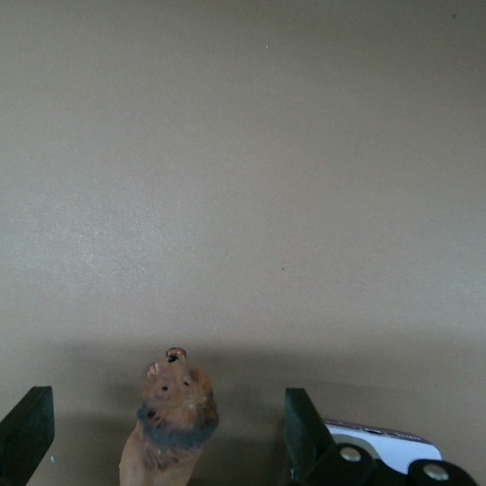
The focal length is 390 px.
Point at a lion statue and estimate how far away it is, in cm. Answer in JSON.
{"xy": [170, 430], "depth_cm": 15.5}
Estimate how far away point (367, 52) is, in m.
0.245
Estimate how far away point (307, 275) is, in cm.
22.6
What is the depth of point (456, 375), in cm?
22.6
